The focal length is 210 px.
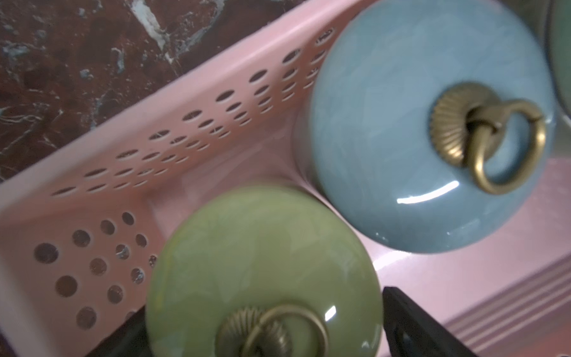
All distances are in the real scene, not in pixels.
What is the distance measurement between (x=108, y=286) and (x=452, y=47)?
16.1cm

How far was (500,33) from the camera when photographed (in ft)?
0.210

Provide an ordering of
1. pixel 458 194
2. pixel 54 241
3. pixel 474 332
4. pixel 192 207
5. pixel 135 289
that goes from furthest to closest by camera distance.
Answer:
pixel 474 332
pixel 192 207
pixel 135 289
pixel 54 241
pixel 458 194

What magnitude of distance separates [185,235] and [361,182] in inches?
2.22

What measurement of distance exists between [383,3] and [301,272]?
7.9 centimetres

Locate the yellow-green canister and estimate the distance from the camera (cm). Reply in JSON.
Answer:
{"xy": [259, 249], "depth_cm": 6.3}

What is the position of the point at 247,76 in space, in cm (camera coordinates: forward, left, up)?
(7.7, 1.4, 3.5)

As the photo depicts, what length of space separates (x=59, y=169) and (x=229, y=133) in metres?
0.078

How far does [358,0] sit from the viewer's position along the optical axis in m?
0.070

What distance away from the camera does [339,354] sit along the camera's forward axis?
0.065 metres

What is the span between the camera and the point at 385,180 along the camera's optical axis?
0.065 metres

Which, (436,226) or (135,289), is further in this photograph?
(135,289)

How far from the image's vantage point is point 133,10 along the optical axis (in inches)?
5.54

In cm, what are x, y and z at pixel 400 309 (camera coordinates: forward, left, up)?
(8.3, -4.3, -4.6)

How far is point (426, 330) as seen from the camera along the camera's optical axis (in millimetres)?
70

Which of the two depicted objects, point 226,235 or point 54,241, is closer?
point 226,235

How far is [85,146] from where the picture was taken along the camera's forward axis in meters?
0.069

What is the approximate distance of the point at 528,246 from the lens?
16.7 centimetres
